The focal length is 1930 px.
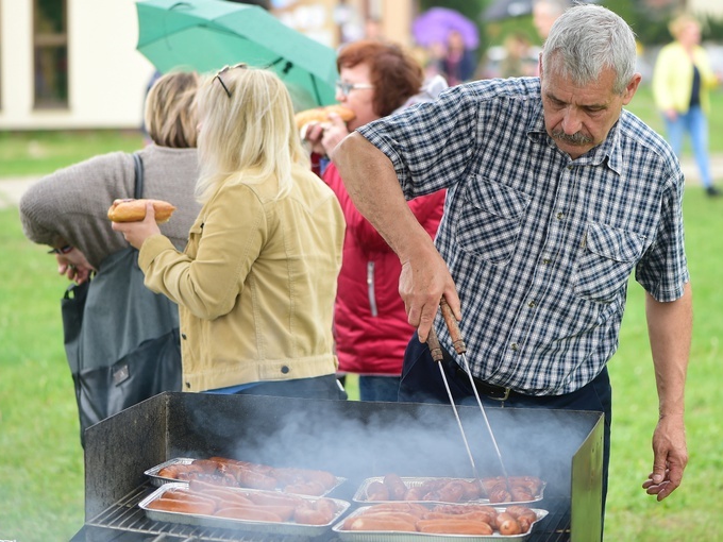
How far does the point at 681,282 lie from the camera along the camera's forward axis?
6129 mm

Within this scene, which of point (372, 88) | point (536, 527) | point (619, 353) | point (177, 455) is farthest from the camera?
point (619, 353)

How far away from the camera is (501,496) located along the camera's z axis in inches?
211

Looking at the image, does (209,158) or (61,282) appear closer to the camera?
(209,158)

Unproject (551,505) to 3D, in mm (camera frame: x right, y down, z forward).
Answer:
(548, 678, 5586)

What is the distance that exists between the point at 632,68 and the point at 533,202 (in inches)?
25.0

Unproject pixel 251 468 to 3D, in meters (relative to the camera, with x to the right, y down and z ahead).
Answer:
(-0.34, 0.61, 5.96)

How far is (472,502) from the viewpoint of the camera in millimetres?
5439

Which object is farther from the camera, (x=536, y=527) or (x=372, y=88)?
(x=372, y=88)

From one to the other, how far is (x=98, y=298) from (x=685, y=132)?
825 inches

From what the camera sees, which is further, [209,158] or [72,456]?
[72,456]

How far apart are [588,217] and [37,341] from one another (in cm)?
924

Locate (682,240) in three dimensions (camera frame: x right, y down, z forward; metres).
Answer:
(1.00, -0.09, 6.00)

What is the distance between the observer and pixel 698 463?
10455 millimetres

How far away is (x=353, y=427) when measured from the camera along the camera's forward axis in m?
6.08

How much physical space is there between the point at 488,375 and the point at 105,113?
35.3 metres

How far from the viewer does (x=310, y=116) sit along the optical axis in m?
8.78

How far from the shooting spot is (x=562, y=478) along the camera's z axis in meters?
5.69

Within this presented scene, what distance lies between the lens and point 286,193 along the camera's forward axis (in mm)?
6674

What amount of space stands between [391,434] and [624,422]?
19.4 ft

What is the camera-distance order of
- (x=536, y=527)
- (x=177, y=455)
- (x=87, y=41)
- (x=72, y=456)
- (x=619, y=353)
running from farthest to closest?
(x=87, y=41), (x=619, y=353), (x=72, y=456), (x=177, y=455), (x=536, y=527)

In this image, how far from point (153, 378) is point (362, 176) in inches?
92.5

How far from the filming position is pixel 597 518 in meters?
5.52
